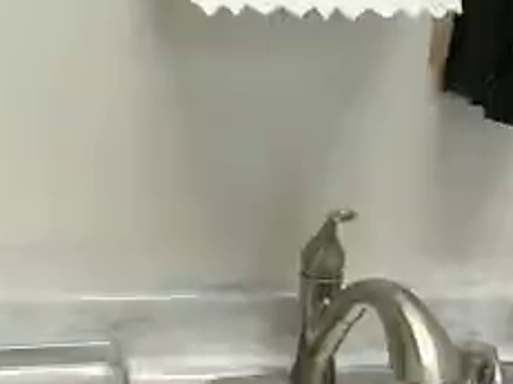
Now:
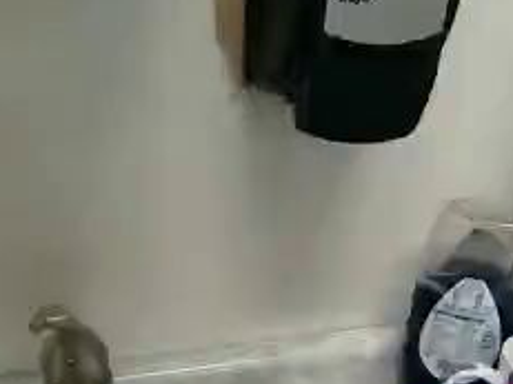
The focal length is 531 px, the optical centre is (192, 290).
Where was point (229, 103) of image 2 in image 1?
[430, 102]
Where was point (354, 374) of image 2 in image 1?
[499, 314]
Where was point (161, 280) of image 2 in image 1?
[362, 226]
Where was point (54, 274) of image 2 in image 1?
[292, 214]
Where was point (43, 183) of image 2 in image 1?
[299, 150]
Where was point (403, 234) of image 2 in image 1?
out of view
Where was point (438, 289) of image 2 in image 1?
out of view
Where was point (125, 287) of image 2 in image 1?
[336, 228]
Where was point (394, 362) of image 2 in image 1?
out of view
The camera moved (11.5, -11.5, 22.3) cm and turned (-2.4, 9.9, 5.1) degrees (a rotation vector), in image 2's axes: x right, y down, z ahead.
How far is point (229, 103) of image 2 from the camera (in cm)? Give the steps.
Same point in image 1: (430, 102)
Lens distortion: small
Without the rotation = (430, 102) rotated by (2.4, -9.9, -5.1) degrees = (312, 72)
Parallax in x = 312 − 229 = 83 px
Pixels from centre = 312 − 192 = 120 px
Depth = (focal length × move right − pixels from centre × move ahead) / parallax = (531 × 11.5 − 120 × 22.3) / 83 = (6106.5 − 2676) / 83 = 3430.5 / 83 = 41.3 cm
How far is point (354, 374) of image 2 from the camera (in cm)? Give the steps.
Same point in image 1: (499, 314)
Lens distortion: small
Without the rotation = (499, 314) rotated by (2.4, -9.9, -5.1) degrees = (387, 269)
Parallax in y = 269 − 374 = -105 px
Pixels from centre = 269 − 290 = -21 px
Depth = (focal length × move down − pixels from centre × move ahead) / parallax = (531 × (-11.5) − (-21) × 22.3) / (-105) = (-6106.5 − (-468.3)) / (-105) = -5638.2 / (-105) = 53.7 cm
